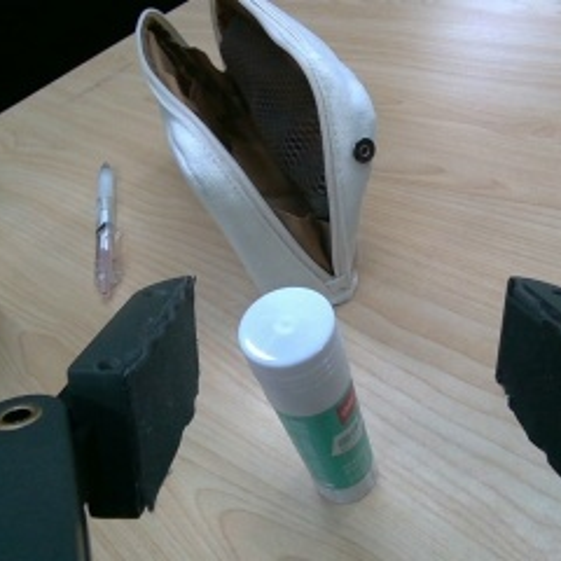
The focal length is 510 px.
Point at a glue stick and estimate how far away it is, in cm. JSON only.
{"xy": [288, 330], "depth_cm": 12.6}
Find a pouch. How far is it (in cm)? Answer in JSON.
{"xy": [269, 118], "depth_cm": 26.5}
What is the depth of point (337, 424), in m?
0.146
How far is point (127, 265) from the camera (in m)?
0.314
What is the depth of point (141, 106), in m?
0.463
